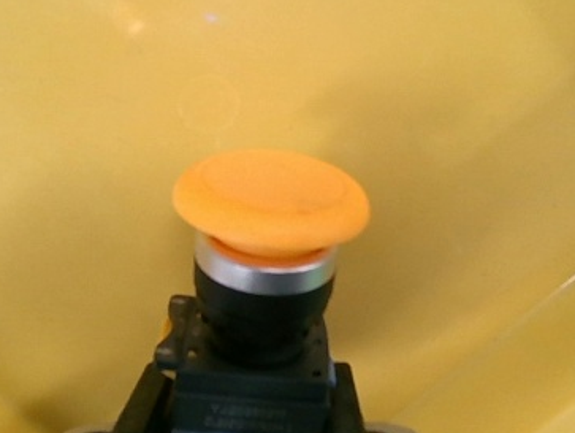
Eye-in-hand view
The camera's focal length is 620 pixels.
1. Ranking the spot at pixel <374, 211> and the yellow-capped button seen at <266, 205> by distance from the camera, which comes out farther? Reply in plain English.
I'd go with the spot at pixel <374, 211>.
2. please estimate depth for the spot at pixel <127, 332>
Report lengths in centimetres. Reply in plain English.
Roughly 18.2 cm from the viewpoint.
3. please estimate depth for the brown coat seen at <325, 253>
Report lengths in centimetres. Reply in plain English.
I can't answer that: there isn't a brown coat in the photo.
4. Distance of the spot at pixel <464, 221> from the lens, in centimetres? Reply in plain English.
18.1 cm, roughly.
